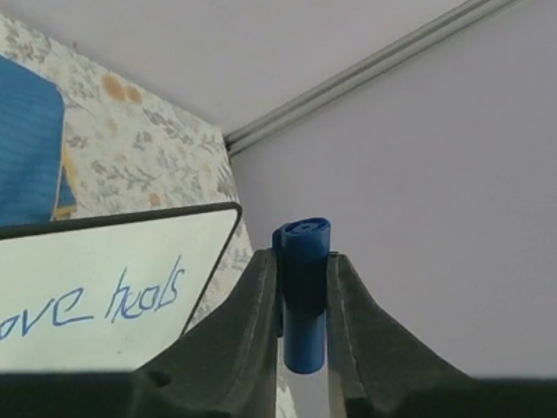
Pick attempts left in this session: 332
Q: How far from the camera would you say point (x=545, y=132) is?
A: 80.1 cm
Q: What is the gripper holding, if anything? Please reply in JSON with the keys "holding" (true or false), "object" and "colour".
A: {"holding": true, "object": "marker-like cylinder", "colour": "blue"}
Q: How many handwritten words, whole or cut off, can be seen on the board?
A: Two words
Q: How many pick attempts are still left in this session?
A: There are 332 pick attempts left in this session.
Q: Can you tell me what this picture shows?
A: A dark gripper holds a blue, marker-like object in front of a pale wall, beside a dark-edged whiteboard with blue handwriting and a floral-patterned surface.
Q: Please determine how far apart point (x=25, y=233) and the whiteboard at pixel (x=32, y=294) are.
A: 4.8 cm
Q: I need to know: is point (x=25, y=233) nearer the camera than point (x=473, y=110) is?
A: yep
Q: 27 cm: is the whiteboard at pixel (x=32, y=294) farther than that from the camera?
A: yep
